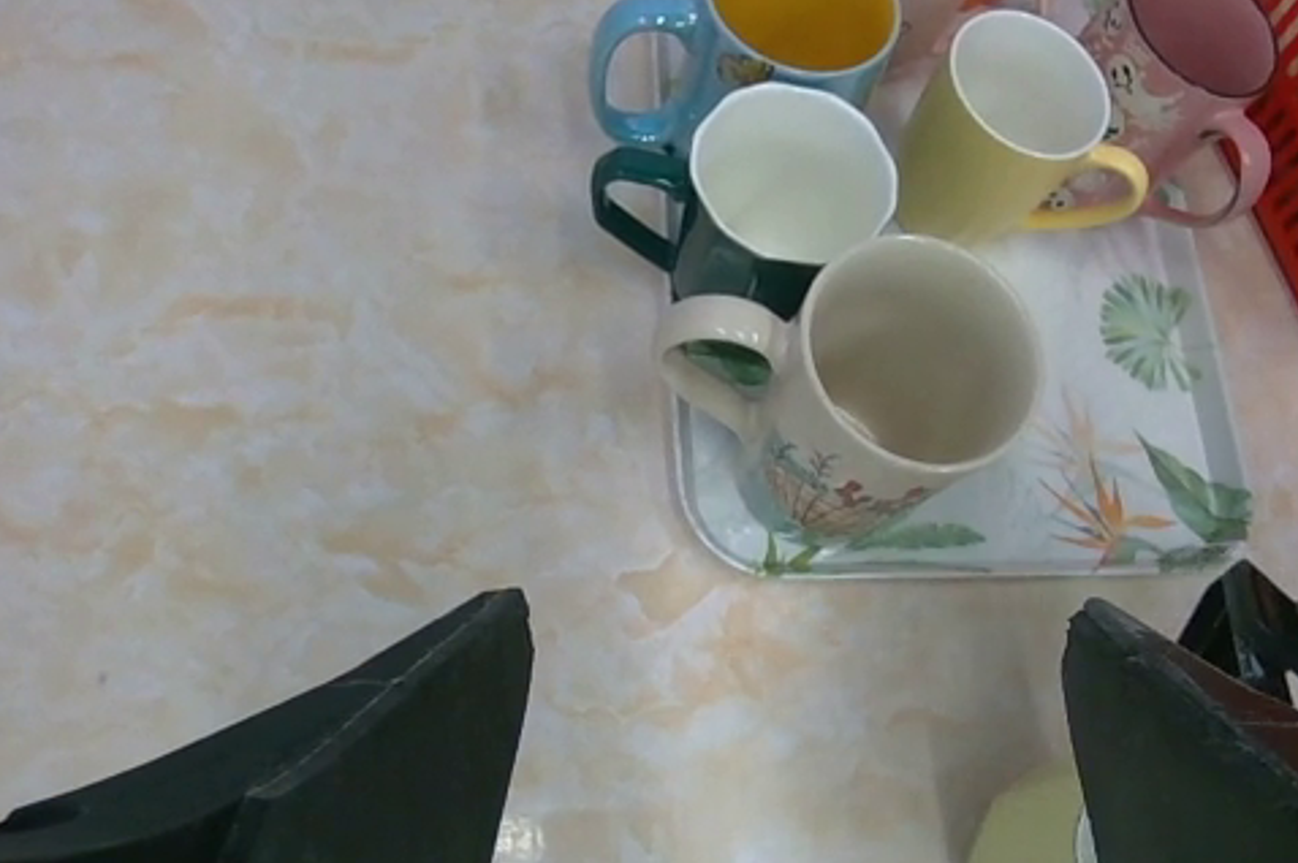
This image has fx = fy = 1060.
Sorting the image centre and the pink mug at pixel [1182, 47] by x descending, which comes first, the object or the centre? the object
If I stand where the camera is, which way do I move my hand to go from the pink mug at pixel [1182, 47] to the dark green mug at pixel [783, 188], right or left? left
In the camera's view, should the gripper head left or right to get from the yellow-green mug at pixel [1014, 115] to the dark green mug at pixel [783, 188]? left
Starting from the centre of the picture, which direction leads toward the yellow-green mug at pixel [1014, 115], left or right? right
